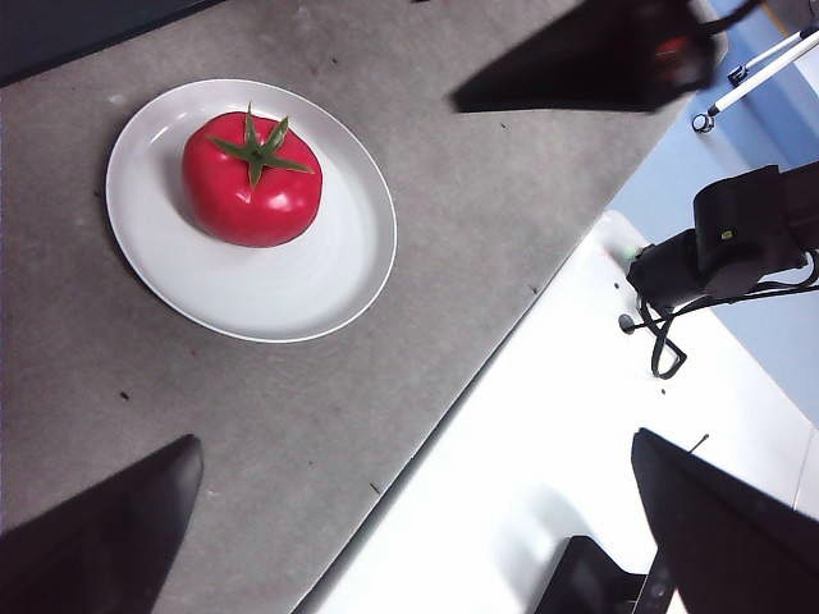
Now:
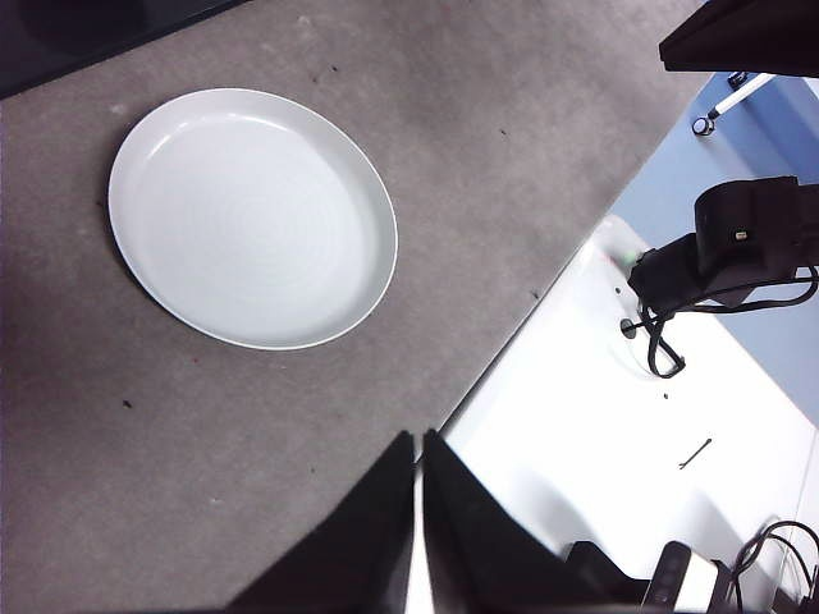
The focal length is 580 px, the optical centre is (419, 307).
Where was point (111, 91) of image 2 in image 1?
[110, 81]
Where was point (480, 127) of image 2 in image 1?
[480, 120]
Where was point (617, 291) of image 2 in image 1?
[616, 286]
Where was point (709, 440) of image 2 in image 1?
[706, 436]
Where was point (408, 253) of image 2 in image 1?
[408, 247]
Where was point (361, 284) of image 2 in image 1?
[360, 277]
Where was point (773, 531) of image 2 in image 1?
hidden
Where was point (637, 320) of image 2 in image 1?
[637, 316]
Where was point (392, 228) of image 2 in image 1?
[391, 221]
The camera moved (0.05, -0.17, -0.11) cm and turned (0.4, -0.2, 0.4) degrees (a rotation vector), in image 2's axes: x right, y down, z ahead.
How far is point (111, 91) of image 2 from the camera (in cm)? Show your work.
Match in image 1: (110, 81)
Lens distortion: small
With the camera's turn undone = (110, 81) rotated by (-0.4, 0.2, -0.4) degrees = (112, 88)
Parallax in y = 88 − 91 = -3 px, too small to triangulate
Depth ≈ 37.7 cm
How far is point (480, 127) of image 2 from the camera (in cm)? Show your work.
Match in image 1: (480, 120)
Lens distortion: small
With the camera's turn undone = (480, 120) rotated by (-0.4, 0.2, -0.4) degrees = (481, 124)
Parallax in y = 124 − 127 = -3 px, too small to triangulate
Depth ≈ 53.6 cm
